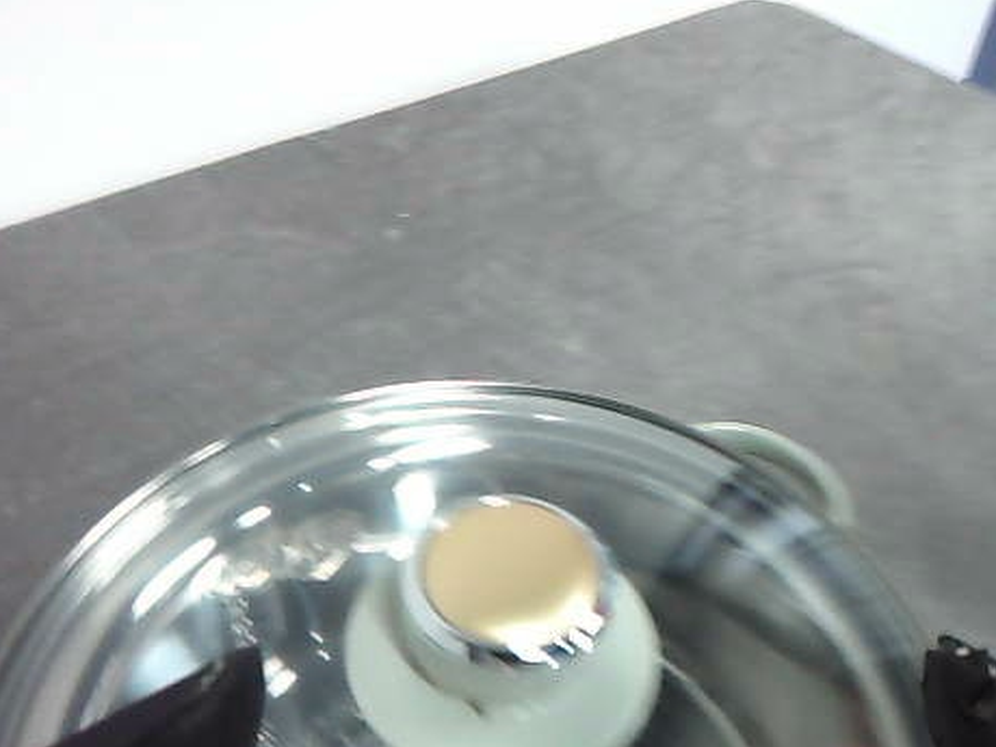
Compute the distance from the fingertips to the lid.
[A] 201 mm [B] 47 mm [C] 98 mm [D] 414 mm
[C] 98 mm
